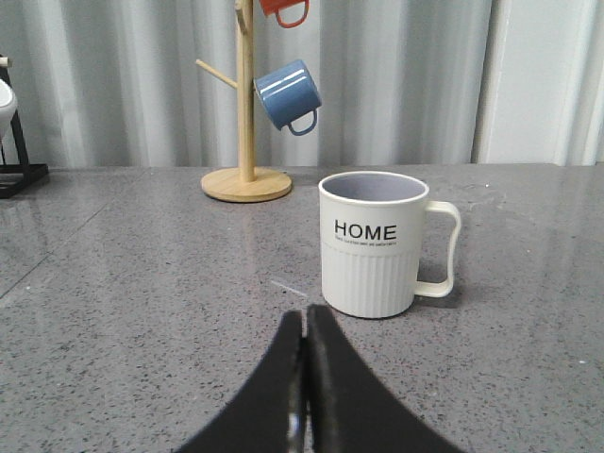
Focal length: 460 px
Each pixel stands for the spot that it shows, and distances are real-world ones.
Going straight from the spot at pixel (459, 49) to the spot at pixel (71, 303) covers 664 millimetres.
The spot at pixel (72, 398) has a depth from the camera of 279 millimetres.
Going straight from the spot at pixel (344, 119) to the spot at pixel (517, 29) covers 292 millimetres.
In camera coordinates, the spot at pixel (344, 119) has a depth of 793 millimetres.
